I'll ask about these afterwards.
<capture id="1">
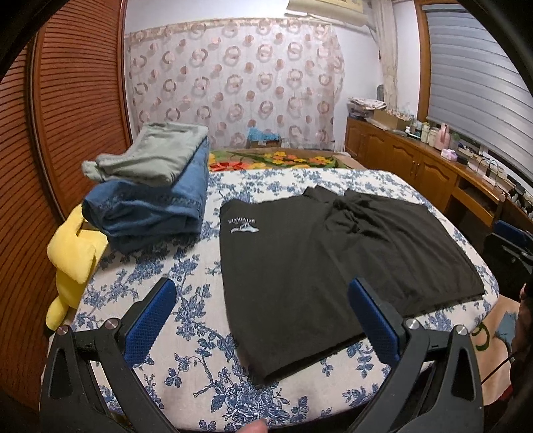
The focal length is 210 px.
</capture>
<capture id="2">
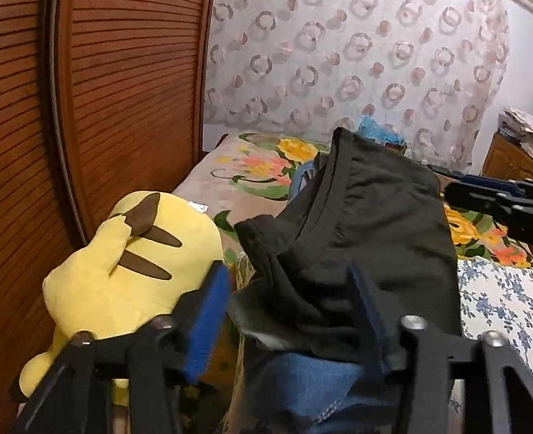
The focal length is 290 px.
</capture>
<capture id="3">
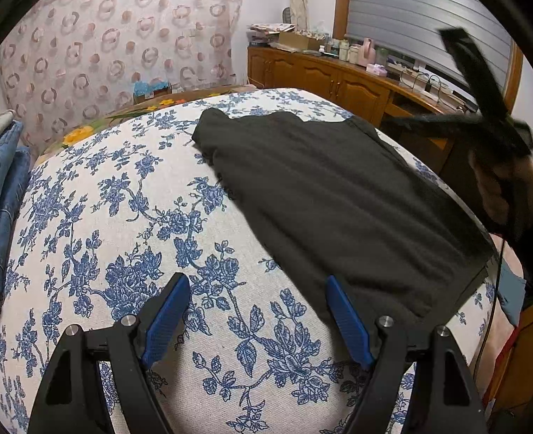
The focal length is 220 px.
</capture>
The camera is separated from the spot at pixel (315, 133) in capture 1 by 2.051 meters.
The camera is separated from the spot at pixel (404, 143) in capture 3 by 1.092 meters.
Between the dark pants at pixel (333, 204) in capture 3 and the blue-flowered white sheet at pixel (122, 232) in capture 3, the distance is 0.159 meters.
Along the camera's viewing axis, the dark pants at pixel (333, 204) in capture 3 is 0.158 meters out.
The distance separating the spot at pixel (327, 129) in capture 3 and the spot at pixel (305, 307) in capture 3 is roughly 0.219 meters.
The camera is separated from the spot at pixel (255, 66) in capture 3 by 1.741 meters.
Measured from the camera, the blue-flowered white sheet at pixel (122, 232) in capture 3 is 0.135 meters away.
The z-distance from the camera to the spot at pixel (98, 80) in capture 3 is 1.111 meters.
